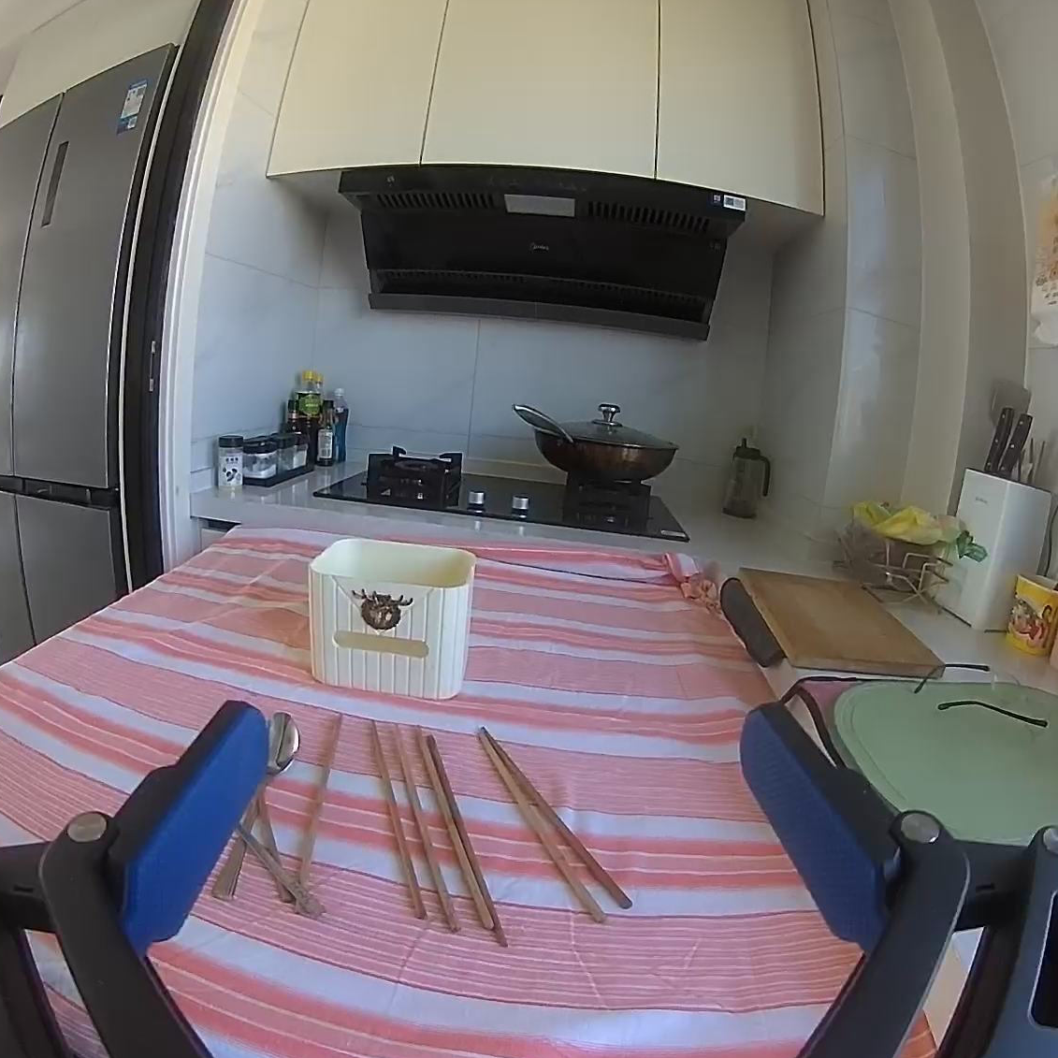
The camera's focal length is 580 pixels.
Can you tell whether the cream utensil holder at pixel x=389, y=606 is broader than 40 centimeters?
Nope
how far is it the wooden cutting board at pixel x=826, y=623 to the cream utensil holder at pixel x=389, y=606
Measured in 3D, the distance from the wooden cutting board at pixel x=826, y=623 to the cream utensil holder at pixel x=389, y=606 is 53.6 centimeters.
